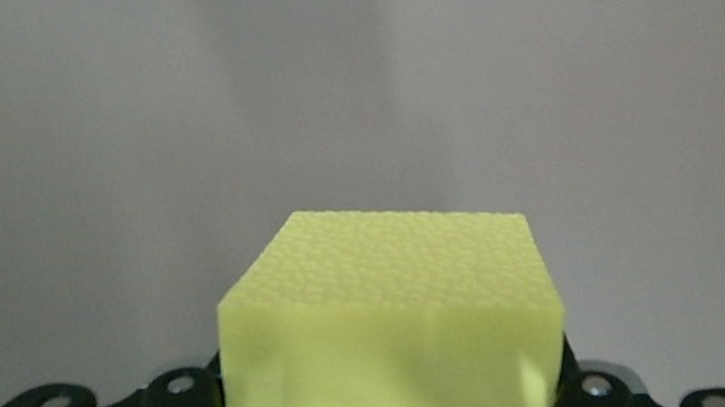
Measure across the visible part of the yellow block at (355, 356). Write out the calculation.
Physical size ≈ 6.2 cm
Endpoints: (221, 356), (560, 356)
Size in pixels = 560 - 221 = 339 px
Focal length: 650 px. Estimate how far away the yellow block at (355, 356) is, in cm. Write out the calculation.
Depth = focal length * physical size / size in pixels = 650 * 6.2 / 339 = 11.9 cm
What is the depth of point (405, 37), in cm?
28.7
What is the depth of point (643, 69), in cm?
30.3
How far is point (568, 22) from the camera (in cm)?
29.6
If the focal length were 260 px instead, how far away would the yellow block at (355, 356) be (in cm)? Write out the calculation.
Depth = focal length * physical size / size in pixels = 260 * 6.2 / 339 = 4.8 cm
